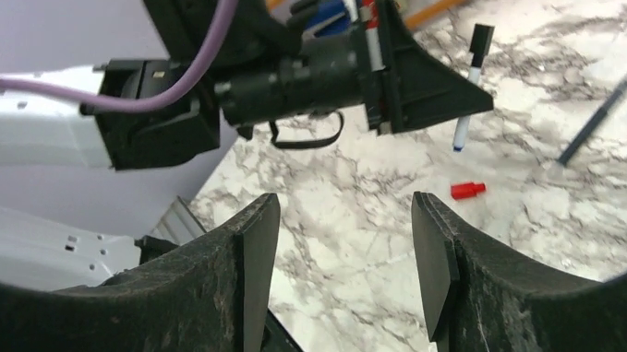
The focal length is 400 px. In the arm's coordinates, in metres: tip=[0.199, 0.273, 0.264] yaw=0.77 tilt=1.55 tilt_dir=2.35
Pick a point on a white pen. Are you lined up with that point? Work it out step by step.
White pen: at (483, 31)
Where the gripper would land if it went straight down: (529, 339)
Offset right in the picture ≈ 0.054 m (measured in the arm's xy plane; from this camera angle, the point appears left of the landing spot)
Offset up in the picture ≈ 0.182 m
Picture right, in the arm's axes = (cos(yaw), sin(yaw)) = (cos(0.77), sin(0.77)) = (0.718, 0.696)
Picture up, in the arm's axes = (-sin(yaw), cos(yaw)) = (-0.696, 0.718)
Move = offset right · picture right + offset up · picture up = 0.054 · (0.718, 0.696) + 0.182 · (-0.696, 0.718) = (-0.088, 0.168) m
Target = tip + move = (0.199, 0.273) + (-0.088, 0.168) = (0.111, 0.441) m
Distance to move = √((-0.088)² + 0.168²) = 0.190 m
Lined up (within 0.02 m)? 0.190 ≥ 0.02, so no
